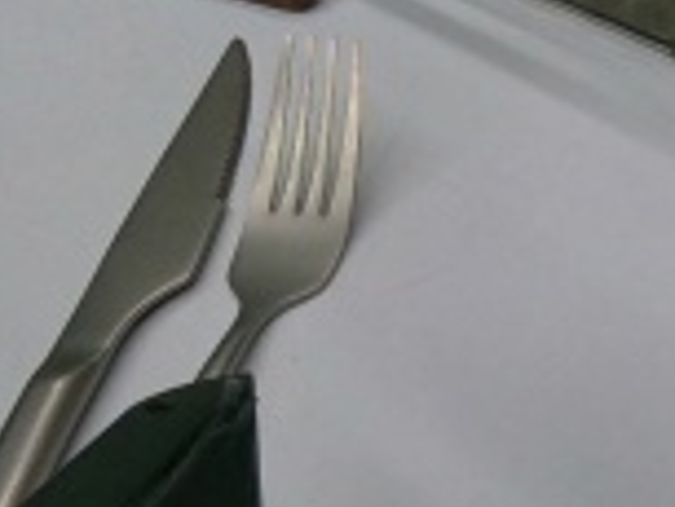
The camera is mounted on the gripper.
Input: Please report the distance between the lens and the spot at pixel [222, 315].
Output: I'd say 7.8 inches.
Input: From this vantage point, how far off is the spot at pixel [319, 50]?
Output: That's 10.5 inches.
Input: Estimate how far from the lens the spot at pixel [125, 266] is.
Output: The depth is 8.4 inches.
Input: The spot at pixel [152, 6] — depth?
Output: Maybe 11.9 inches.
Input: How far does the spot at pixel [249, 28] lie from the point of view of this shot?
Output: The camera is 11.2 inches from the spot at pixel [249, 28].
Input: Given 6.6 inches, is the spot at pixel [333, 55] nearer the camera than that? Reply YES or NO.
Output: NO
